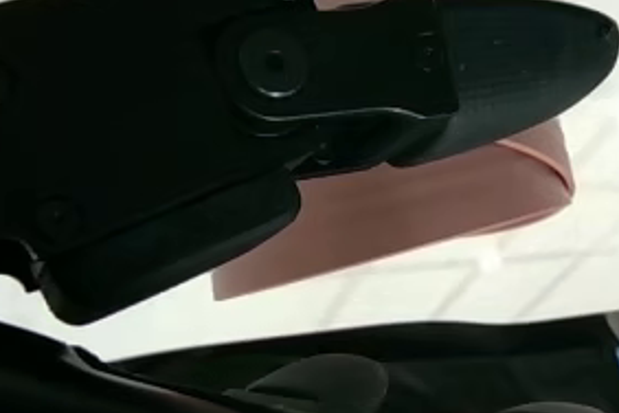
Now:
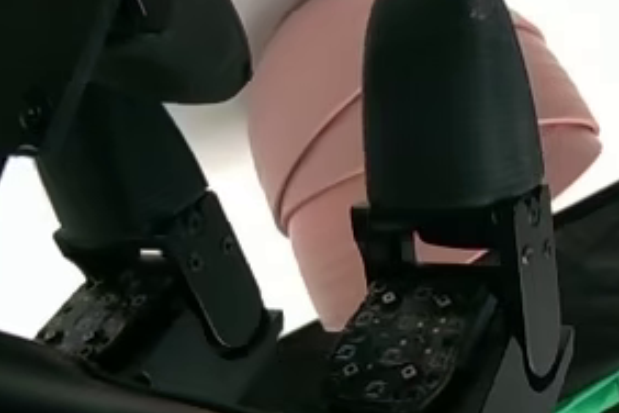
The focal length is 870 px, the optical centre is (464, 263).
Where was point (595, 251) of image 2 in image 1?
[551, 387]
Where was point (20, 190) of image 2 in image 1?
out of view
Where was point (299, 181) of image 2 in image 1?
hidden
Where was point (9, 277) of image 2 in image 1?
out of view
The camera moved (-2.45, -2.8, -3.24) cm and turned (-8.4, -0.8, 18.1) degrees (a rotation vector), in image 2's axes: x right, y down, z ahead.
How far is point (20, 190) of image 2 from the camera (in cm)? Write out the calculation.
In image 1: out of view, so can't triangulate
Estimated depth ≈ 29.8 cm
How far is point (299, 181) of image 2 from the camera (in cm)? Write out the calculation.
In image 1: hidden, so can't triangulate
Estimated depth ≈ 30.3 cm
